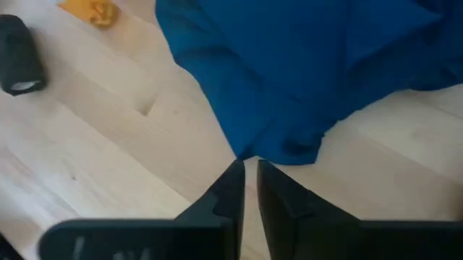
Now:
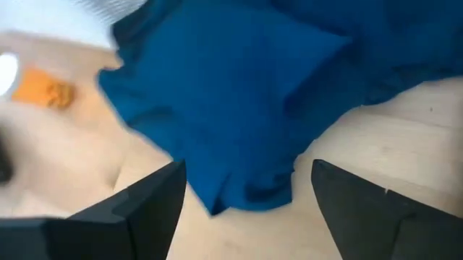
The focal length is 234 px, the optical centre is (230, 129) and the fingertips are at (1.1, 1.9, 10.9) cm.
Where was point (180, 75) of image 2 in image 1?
[251, 17]
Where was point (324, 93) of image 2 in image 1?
[388, 66]
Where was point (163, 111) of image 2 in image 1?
[219, 50]
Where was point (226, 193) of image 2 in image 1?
[259, 142]
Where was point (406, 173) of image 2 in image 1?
[426, 160]
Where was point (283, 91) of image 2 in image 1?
[353, 55]
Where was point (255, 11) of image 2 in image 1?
out of view
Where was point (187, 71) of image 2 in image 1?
[259, 15]
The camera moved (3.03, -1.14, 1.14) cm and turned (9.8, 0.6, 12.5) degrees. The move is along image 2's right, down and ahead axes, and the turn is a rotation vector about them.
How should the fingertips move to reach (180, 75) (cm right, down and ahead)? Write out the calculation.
Same point in image 1: (251, 17)
Lens distortion: small
Without the rotation = (251, 17) rotated by (-9.8, -0.6, -12.5) degrees = (228, 61)
Disparity in x = 228 - 180 = 48 px
Pixels from centre = 228 - 230 = -2 px
Depth = (focal length · move right - pixels from centre · move ahead) / disparity = (234 · 3.03 - (-2) · 1.14) / 48 = (709.02 - (-2.28)) / 48 = 711.3 / 48 = 14.8 cm
Right of the camera = (x - centre x) · depth / focal length = (180 - 230) · 14.8 / 234 = -3.2 cm
Down from the camera = (y - centre y) · depth / focal length = (75 - 129) · 14.8 / 234 = -3.4 cm
From the fingertips = (right, down, depth) - fingertips = (-3.2, -3.4, 14.8) - (1.1, 1.9, 10.9) = (-4.3, -5.3, 3.9) cm
Between the fingers? no
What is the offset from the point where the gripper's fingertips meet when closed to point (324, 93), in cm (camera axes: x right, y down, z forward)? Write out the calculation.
Same point in image 1: (388, 66)
Lens distortion: small
Without the rotation = (388, 66) rotated by (-9.8, -0.6, -12.5) degrees = (366, 77)
Disparity in x = 366 - 324 = 42 px
Pixels from centre = 366 - 230 = 136 px
Depth = (focal length · move right - pixels from centre · move ahead) / disparity = (234 · 3.03 - 136 · 1.14) / 42 = (709.02 - 155.04) / 42 = 553.98 / 42 = 13.2 cm
Right of the camera = (x - centre x) · depth / focal length = (324 - 230) · 13.2 / 234 = 5.3 cm
Down from the camera = (y - centre y) · depth / focal length = (93 - 129) · 13.2 / 234 = -2.0 cm
From the fingertips = (right, down, depth) - fingertips = (5.3, -2.0, 13.2) - (1.1, 1.9, 10.9) = (4.2, -3.9, 2.3) cm
Between the fingers? no
